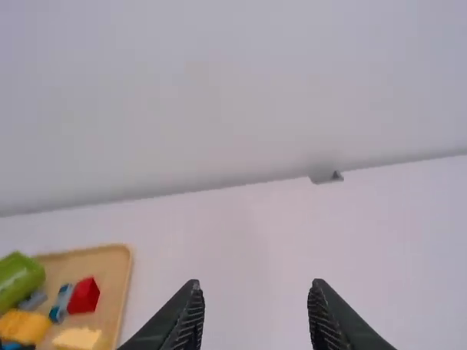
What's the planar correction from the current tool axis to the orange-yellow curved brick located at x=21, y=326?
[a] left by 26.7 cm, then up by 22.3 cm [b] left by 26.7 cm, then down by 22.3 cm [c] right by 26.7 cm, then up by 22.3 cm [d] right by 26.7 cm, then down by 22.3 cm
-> b
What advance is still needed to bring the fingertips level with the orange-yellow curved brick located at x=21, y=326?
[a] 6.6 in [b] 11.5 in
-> a
